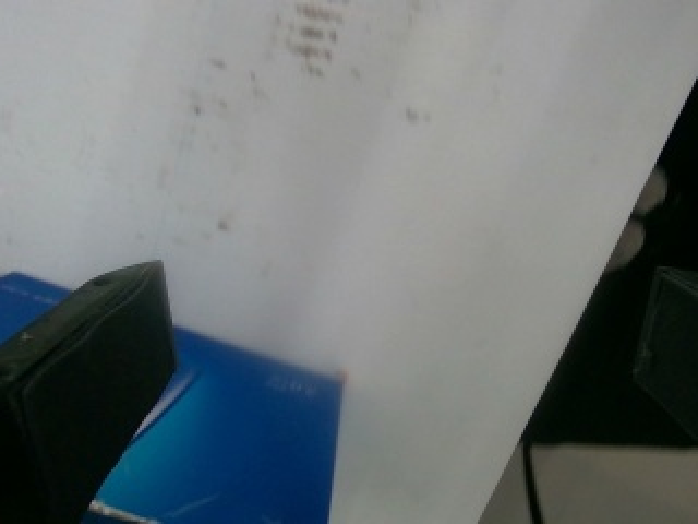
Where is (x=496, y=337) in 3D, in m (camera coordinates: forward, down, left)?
(0.338, 0.054, -0.106)

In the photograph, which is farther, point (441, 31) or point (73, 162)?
point (73, 162)

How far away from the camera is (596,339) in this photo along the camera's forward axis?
0.480 metres

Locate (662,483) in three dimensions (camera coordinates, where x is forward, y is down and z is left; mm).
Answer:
(559, 267, -378)

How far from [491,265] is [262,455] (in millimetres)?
191

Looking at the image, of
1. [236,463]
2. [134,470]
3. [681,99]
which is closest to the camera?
[134,470]

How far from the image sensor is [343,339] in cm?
34.0

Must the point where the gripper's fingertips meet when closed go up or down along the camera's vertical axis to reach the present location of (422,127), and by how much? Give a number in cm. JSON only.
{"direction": "up", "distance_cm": 9.4}

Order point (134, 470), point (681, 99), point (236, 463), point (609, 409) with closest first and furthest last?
point (134, 470)
point (236, 463)
point (681, 99)
point (609, 409)

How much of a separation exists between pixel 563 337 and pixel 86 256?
0.342 metres

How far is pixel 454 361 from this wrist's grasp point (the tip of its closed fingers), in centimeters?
24.7

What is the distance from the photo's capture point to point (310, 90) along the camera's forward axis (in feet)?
0.984

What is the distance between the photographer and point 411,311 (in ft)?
1.095

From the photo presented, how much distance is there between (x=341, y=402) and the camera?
1.045ft

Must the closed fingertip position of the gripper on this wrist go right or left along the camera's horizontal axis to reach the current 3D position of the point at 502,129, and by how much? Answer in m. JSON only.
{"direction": "right", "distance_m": 0.087}

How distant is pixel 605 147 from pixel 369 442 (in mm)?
267

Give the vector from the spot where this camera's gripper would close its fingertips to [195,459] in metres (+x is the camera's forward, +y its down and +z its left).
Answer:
(0.117, 0.088, 0.086)

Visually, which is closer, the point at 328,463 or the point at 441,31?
the point at 328,463

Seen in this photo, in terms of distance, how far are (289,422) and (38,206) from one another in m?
0.223

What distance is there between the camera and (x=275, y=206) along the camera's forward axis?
12.52 inches

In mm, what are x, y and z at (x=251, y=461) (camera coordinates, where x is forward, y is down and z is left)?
(240, 101, 49)

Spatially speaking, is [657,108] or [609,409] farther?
[609,409]

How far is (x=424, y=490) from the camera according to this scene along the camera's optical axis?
1.214ft

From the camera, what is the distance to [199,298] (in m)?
0.335

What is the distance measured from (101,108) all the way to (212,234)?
0.347ft

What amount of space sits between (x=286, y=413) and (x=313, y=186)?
0.145 meters

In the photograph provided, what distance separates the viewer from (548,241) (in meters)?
0.320
